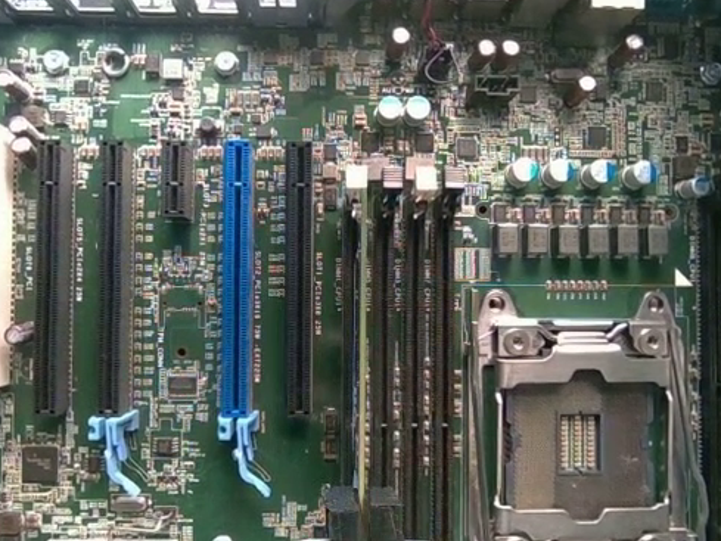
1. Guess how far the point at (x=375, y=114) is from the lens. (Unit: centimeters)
~20.0 cm
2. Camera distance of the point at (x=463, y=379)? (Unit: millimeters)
~201 mm
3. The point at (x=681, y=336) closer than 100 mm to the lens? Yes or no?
no
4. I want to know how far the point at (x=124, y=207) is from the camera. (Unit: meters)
~0.192 m
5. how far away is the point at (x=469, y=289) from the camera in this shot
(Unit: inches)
~8.0 in
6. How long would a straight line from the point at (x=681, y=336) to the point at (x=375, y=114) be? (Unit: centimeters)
~13.3 cm
